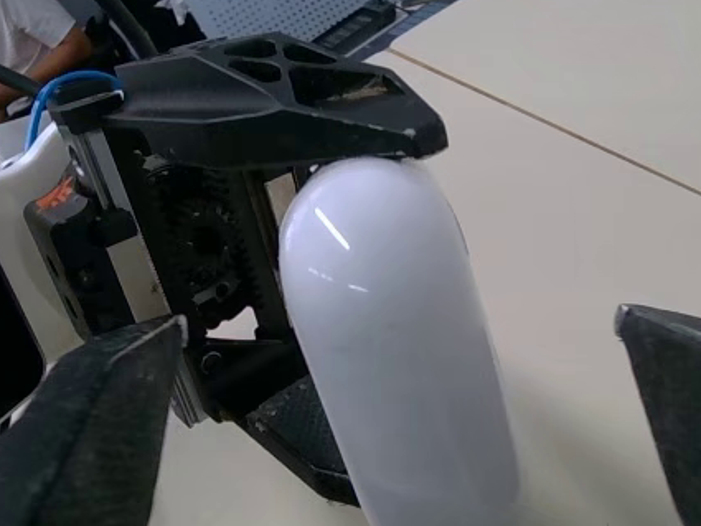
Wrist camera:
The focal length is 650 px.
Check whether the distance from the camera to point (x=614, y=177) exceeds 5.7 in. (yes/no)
Yes.

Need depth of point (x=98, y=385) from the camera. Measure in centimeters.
7 cm.

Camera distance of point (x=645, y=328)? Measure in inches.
4 in.

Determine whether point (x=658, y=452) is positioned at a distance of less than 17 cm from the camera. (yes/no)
Yes.

